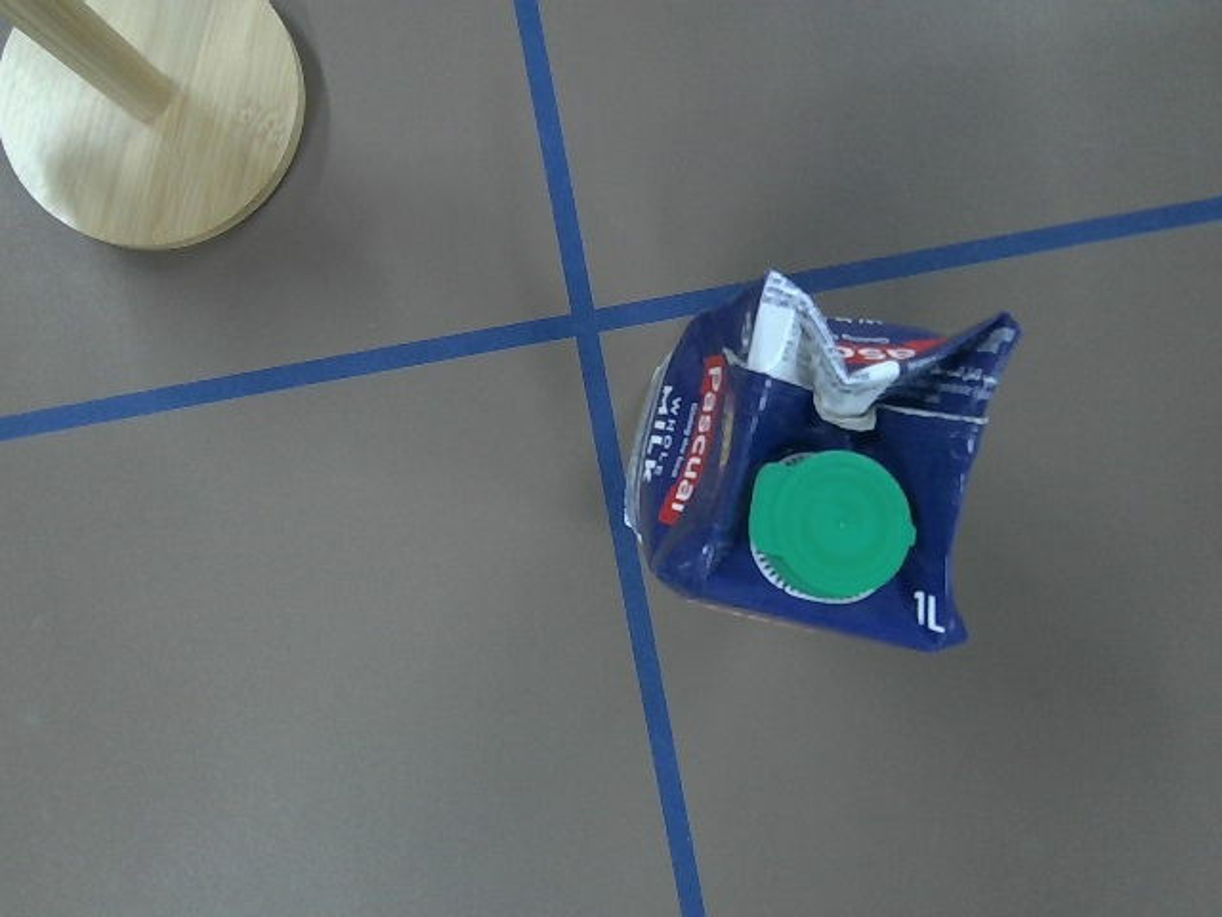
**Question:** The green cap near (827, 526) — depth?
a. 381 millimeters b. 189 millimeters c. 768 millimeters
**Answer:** b

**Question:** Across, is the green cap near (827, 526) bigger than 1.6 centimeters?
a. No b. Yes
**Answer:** b

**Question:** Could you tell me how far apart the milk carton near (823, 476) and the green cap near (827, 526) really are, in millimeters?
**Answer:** 11 millimeters

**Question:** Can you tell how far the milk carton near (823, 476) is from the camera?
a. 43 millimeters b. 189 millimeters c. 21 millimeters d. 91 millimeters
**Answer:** b

